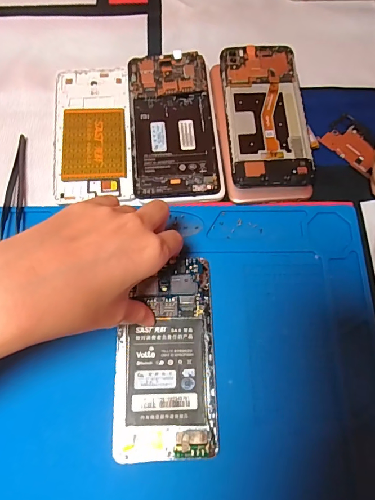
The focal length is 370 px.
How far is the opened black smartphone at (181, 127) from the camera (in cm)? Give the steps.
Edge pixels: (166, 54), (179, 200)
True span parallel to the image plane ≈ 13.2 cm
Span in the image = √((179 − 166)² + (200 − 54)²) = 147 px
Distance = focal length × true span / span in the image = 370 × 13.2 / 147 = 33.2 cm
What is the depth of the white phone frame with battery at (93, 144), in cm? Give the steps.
Edge pixels: (85, 69), (92, 197)
True span parallel to the image plane ≈ 11.6 cm
Span in the image = √((92 − 85)² + (197 − 69)²) = 128 px
Distance = focal length × true span / span in the image = 370 × 11.6 / 128 = 33.5 cm
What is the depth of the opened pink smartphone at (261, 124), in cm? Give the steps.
Edge pixels: (249, 45), (274, 201)
True span parallel to the image plane ≈ 14.5 cm
Span in the image = √((274 − 249)² + (201 − 45)²) = 158 px
Distance = focal length × true span / span in the image = 370 × 14.5 / 158 = 34.0 cm
